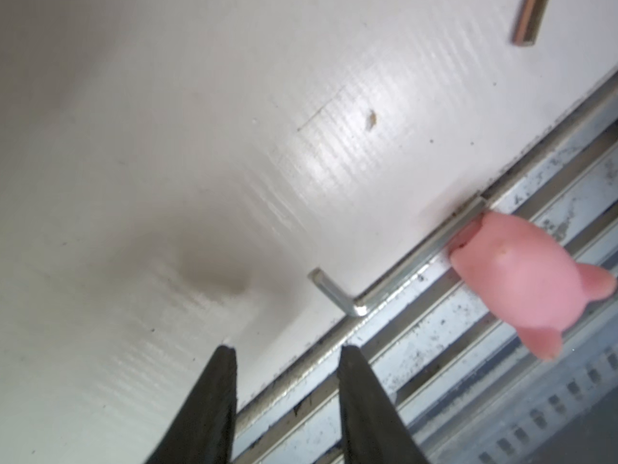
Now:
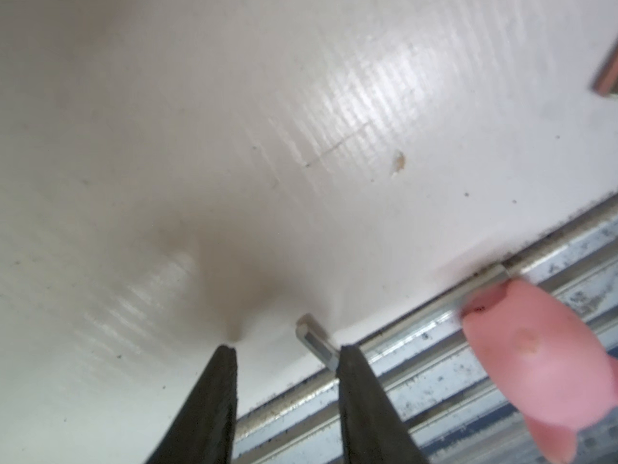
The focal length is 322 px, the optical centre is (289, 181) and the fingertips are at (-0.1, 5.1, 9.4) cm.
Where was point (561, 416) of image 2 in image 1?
[545, 317]
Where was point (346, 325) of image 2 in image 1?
[352, 274]
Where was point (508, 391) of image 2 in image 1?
[495, 300]
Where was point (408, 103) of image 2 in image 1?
[371, 69]
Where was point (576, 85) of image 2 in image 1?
[498, 41]
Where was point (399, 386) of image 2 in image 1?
[407, 334]
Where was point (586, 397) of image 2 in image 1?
[560, 295]
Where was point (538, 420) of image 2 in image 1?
[526, 326]
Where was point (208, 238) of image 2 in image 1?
[222, 206]
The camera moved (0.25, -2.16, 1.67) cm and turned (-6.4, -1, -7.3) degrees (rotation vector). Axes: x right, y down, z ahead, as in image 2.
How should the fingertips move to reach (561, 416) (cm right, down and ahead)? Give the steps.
Same point in image 1: (545, 317)
Lens distortion: small
Corrected for the turn = (545, 317) rotated by (6.4, 1, 7.3) degrees = (526, 308)
Disparity in y = 308 - 416 = -108 px
Pixels from centre = 308 - 181 = 127 px
Depth = (focal length * move down - pixels from centre * move ahead) / disparity = (322 * (-2.16) - 127 * 1.67) / (-108) = (-695.52 - 212.09) / (-108) = -907.61 / (-108) = 8.4 cm
Right of the camera ≈ 7.2 cm
Down from the camera ≈ 5.7 cm
Offset = (right, down, depth) - fingertips = (7.2, 5.7, 8.4) - (-0.1, 5.1, 9.4) = (7.3, 0.6, -1.0) cm
Between the fingers? no
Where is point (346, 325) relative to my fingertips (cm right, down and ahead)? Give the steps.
Same point in image 1: (352, 274)
Lens distortion: small
Corrected for the turn = (352, 274) rotated by (6.4, 1, 7.3) degrees = (346, 244)
Disparity in y = 244 - 325 = -81 px
Pixels from centre = 244 - 181 = 63 px
Depth = (focal length * move down - pixels from centre * move ahead) / disparity = (322 * (-2.16) - 63 * 1.67) / (-81) = (-695.52 - 105.21) / (-81) = -800.73 / (-81) = 9.9 cm
Right of the camera ≈ 1.8 cm
Down from the camera ≈ 4.1 cm
Offset = (right, down, depth) - fingertips = (1.8, 4.1, 9.9) - (-0.1, 5.1, 9.4) = (1.9, -1.0, 0.5) cm
Between the fingers? maybe
